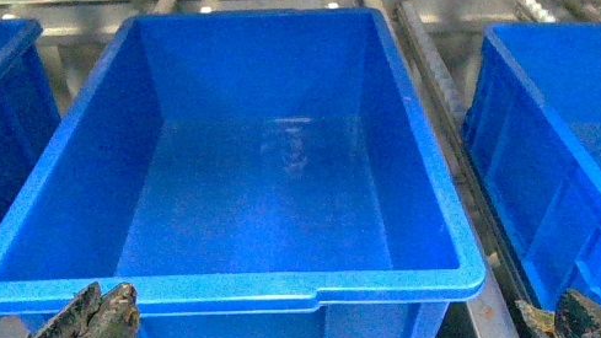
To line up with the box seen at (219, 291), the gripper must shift left.
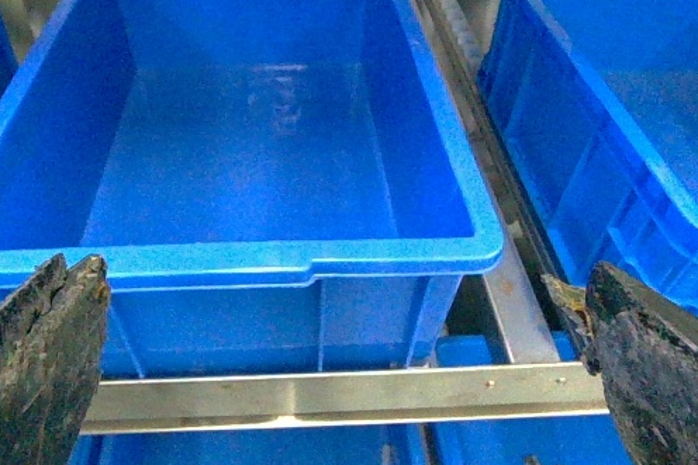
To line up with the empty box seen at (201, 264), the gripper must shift left.
